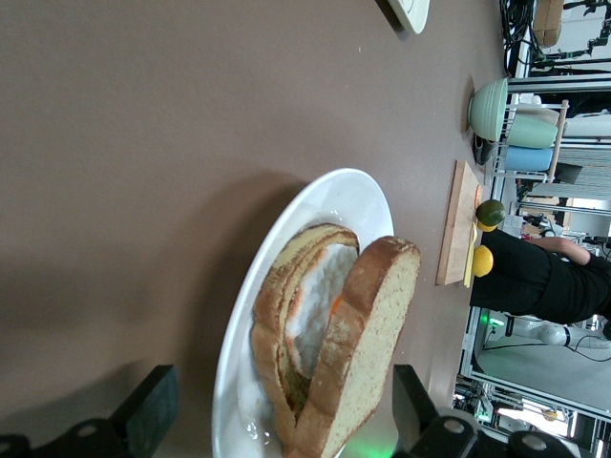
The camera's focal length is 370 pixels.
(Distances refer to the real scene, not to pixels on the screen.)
The distance separating the point at column 132, row 246 and the point at column 334, row 247 is roughly 12.0 cm.
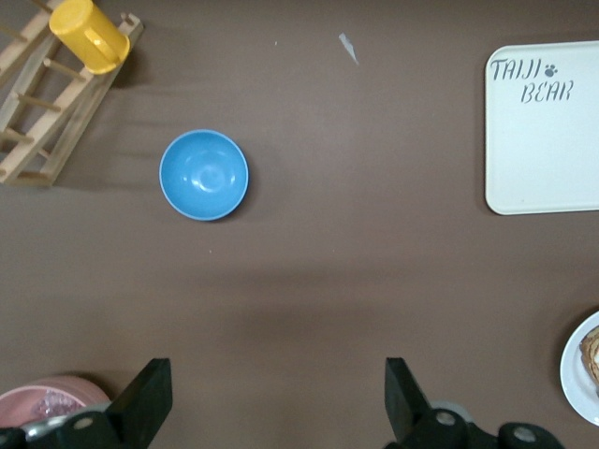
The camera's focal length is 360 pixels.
The distance separating the point at column 6, row 171 and the point at column 231, row 153 is roughly 31.4 cm.
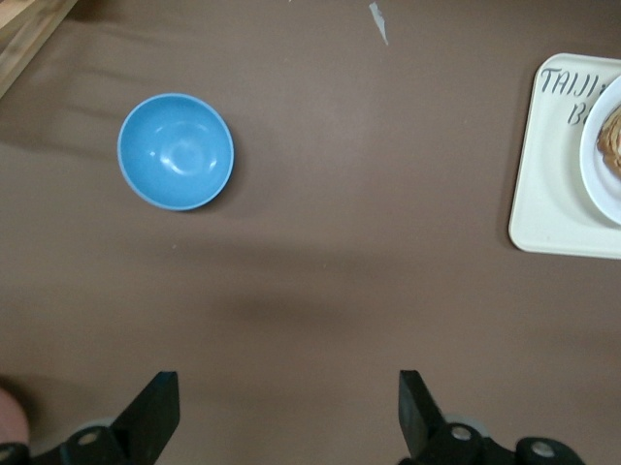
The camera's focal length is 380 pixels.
The distance separating the point at column 91, row 188 and the point at column 300, row 46 is roughly 32.8 cm.
